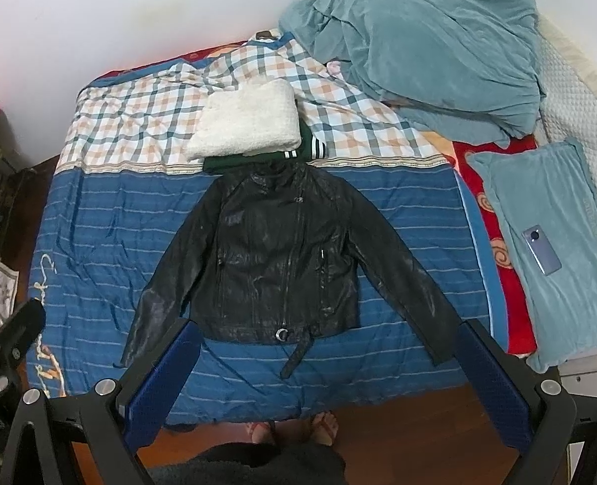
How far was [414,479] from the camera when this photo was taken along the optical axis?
2.990 ft

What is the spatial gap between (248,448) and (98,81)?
163.8 centimetres

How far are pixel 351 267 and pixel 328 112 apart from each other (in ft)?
1.763

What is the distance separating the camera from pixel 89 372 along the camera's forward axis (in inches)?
26.37

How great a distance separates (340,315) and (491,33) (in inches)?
39.94

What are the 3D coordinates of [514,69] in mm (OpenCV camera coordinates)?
(695, -564, 707)

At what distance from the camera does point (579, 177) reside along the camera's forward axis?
0.676m

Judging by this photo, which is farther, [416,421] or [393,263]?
[416,421]

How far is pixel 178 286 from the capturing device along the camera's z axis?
76.5cm

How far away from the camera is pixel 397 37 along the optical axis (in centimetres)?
78.6

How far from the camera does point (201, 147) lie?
81.8cm

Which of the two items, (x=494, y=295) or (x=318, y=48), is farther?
(x=318, y=48)

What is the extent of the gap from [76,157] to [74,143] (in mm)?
101

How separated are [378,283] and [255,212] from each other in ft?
1.248

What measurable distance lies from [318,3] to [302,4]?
90mm

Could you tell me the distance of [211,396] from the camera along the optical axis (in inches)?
26.19

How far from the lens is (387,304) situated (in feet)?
2.459

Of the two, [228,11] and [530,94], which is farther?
[228,11]

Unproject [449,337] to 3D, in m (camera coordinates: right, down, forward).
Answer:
(0.376, 0.246, 0.690)

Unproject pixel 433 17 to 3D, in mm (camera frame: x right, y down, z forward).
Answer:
(424, -737, 739)

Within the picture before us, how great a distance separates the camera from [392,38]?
792 millimetres
